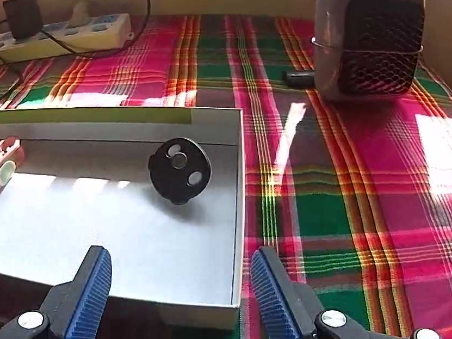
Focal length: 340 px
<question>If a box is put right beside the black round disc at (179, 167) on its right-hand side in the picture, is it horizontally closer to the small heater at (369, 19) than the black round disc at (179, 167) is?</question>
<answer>yes</answer>
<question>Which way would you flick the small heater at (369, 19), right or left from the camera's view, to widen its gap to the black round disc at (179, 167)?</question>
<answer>right</answer>
